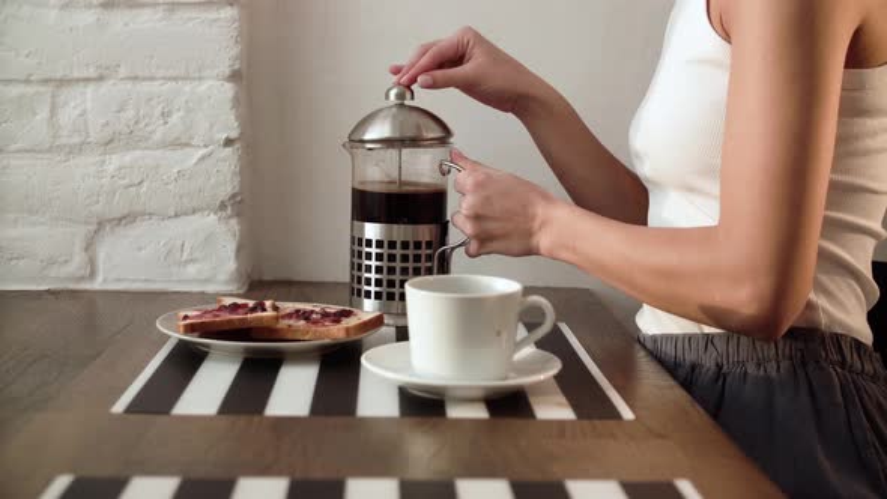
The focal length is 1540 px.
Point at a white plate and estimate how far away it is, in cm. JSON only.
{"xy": [250, 346], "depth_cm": 135.2}
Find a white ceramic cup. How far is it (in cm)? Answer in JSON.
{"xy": [468, 325], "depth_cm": 126.4}
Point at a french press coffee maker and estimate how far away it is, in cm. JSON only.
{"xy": [397, 203], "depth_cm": 155.6}
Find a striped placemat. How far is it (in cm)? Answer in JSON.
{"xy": [355, 387], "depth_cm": 130.6}
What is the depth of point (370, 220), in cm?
156.6
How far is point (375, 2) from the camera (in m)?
1.856
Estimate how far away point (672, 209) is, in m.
1.525
